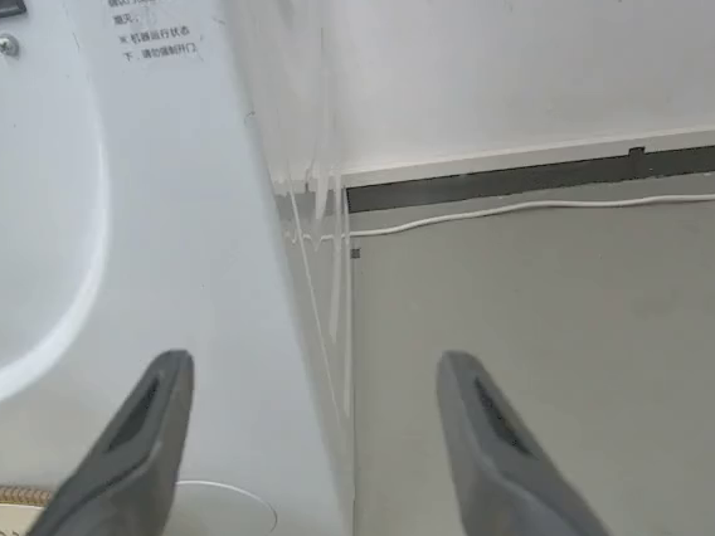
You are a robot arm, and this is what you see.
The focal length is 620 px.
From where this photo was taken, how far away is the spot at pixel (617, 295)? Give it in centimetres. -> 74.4cm.
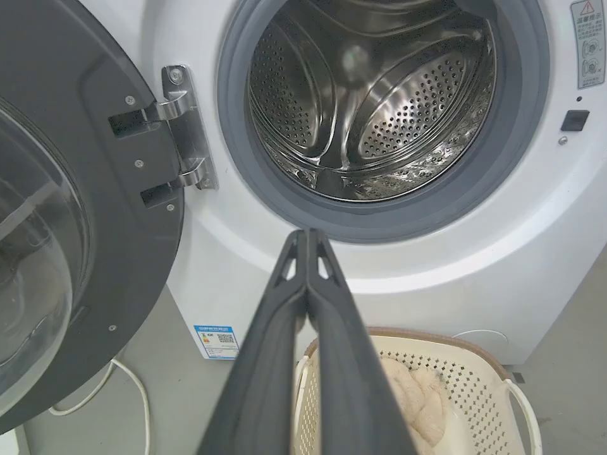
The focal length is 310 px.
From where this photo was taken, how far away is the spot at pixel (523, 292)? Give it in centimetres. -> 42.9cm.
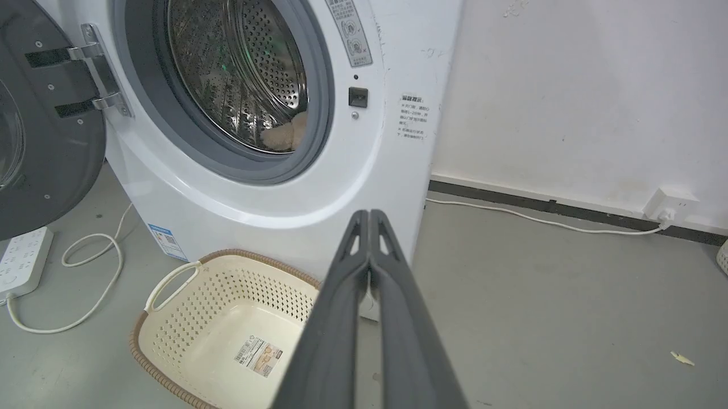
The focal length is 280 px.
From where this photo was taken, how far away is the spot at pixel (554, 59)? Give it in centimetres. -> 64.8cm.
